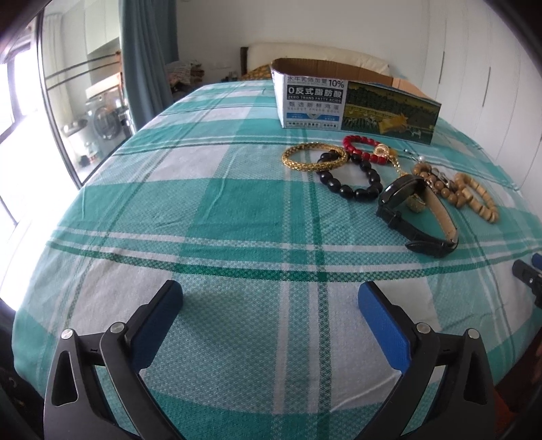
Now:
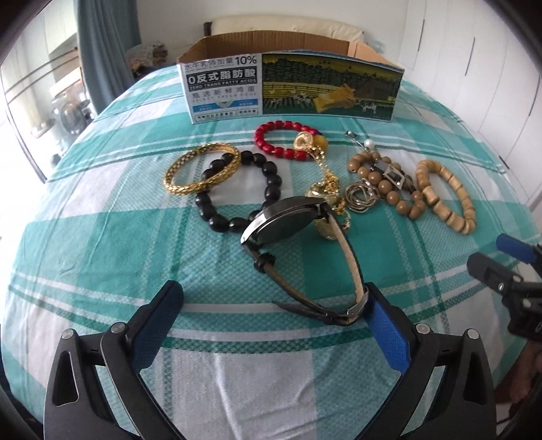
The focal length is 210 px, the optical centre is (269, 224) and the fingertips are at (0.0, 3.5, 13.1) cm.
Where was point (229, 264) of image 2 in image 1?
[358, 220]
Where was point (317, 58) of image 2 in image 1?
[385, 91]
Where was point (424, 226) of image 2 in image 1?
[466, 214]
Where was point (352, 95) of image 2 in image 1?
[405, 122]
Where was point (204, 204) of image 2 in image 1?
[330, 179]
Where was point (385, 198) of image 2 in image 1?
[440, 193]
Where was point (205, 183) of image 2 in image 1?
[331, 164]
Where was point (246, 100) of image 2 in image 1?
[330, 116]
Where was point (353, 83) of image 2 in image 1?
[407, 112]
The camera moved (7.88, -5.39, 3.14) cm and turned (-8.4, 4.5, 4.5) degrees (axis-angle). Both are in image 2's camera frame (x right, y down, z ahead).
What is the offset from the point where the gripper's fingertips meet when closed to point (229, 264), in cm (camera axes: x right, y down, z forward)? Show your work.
In image 1: (358, 220)
Lens distortion: small
With the camera's turn undone = (358, 220) rotated by (8.4, -4.5, -4.5) degrees = (339, 183)
Shift in x = 339 - 229 = 110 px
Pixels from centre = 339 - 269 = 70 px
Depth = (focal length * move right - pixels from centre * move ahead) / shift = (210 * 7.88 - 70 * 3.14) / 110 = (1654.8 - 219.8) / 110 = 1435 / 110 = 13.0 cm
Right of the camera = (x - centre x) * depth / focal length = (229 - 269) * 13.0 / 210 = -2.5 cm
Down from the camera = (y - centre y) * depth / focal length = (264 - 224) * 13.0 / 210 = 2.5 cm
Offset = (right, down, depth) - fingertips = (-2.5, 2.5, 13.0) - (0.0, 3.5, 13.1) = (-2.5, -1.0, -0.1) cm
If I closed now, would that point be between the fingertips? maybe
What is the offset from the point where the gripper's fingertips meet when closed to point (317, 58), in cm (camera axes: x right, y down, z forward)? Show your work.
In image 1: (385, 91)
Lens distortion: too large to triangulate
Depth ≈ 16.5 cm
Right of the camera ≈ 5.1 cm
Down from the camera ≈ -17.5 cm
Offset = (right, down, depth) - fingertips = (5.1, -17.5, 16.5) - (0.0, 3.5, 13.1) = (5.1, -21.0, 3.4) cm
If I closed now, would that point be between the fingertips? no
